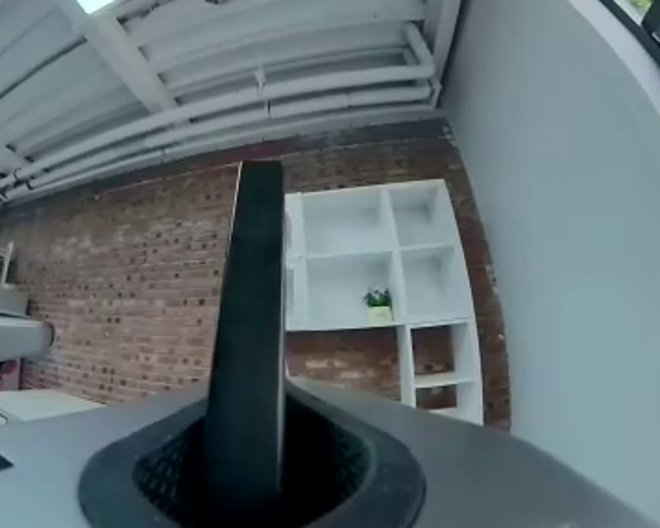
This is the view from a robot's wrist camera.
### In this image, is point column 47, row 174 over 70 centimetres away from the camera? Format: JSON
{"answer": true}

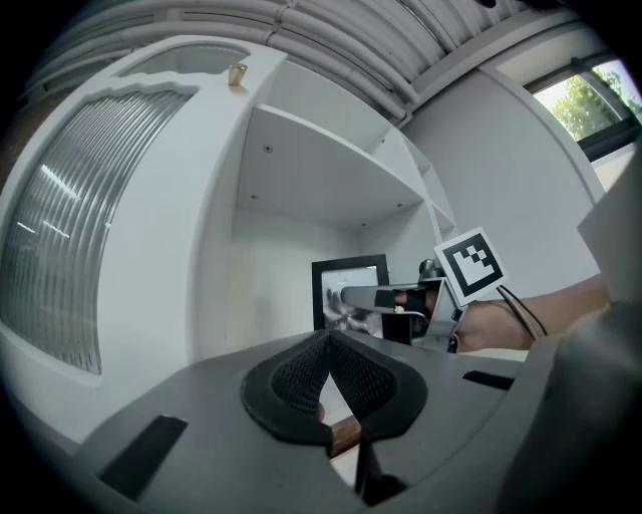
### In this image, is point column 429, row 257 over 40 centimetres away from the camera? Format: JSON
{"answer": false}

